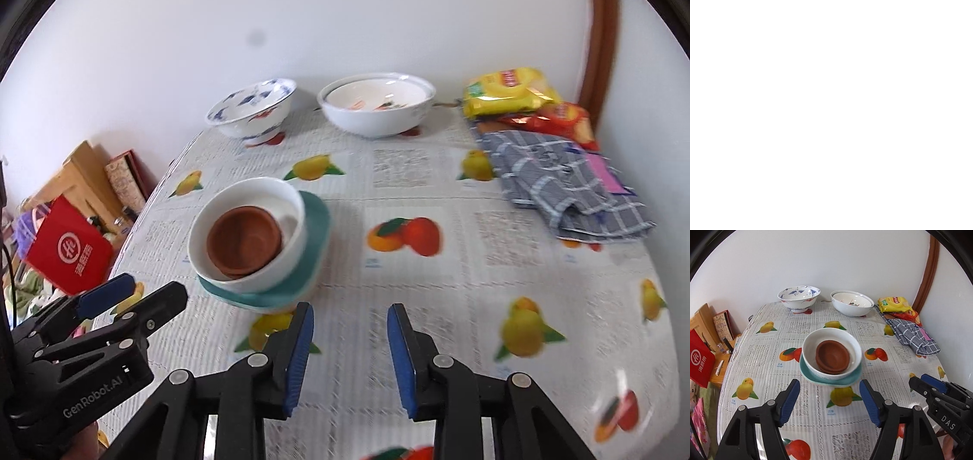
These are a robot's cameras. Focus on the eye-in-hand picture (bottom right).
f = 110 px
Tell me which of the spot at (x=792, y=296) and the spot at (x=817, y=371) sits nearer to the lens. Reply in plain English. Checking the spot at (x=792, y=296) against the spot at (x=817, y=371), the one with less depth is the spot at (x=817, y=371).
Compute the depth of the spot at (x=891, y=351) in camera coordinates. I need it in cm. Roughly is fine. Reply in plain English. From where the picture was taken, the spot at (x=891, y=351) is about 34 cm away.
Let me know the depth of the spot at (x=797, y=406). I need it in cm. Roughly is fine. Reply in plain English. The scene depth at the spot at (x=797, y=406) is 21 cm.
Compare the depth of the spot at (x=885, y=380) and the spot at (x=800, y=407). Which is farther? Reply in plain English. As for the spot at (x=885, y=380) and the spot at (x=800, y=407), the farther away is the spot at (x=885, y=380).
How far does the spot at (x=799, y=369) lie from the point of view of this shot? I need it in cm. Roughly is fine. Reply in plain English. The depth of the spot at (x=799, y=369) is 26 cm.
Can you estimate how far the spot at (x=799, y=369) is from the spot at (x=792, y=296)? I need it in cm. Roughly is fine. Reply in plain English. Taking depth into account, the spot at (x=792, y=296) and the spot at (x=799, y=369) are 37 cm apart.
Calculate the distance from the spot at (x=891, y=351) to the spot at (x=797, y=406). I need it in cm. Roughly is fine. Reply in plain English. From the spot at (x=891, y=351) to the spot at (x=797, y=406) it is 33 cm.
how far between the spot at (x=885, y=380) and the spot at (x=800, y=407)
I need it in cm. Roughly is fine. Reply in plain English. In the real scene, the spot at (x=885, y=380) and the spot at (x=800, y=407) are separated by 22 cm, point to point.
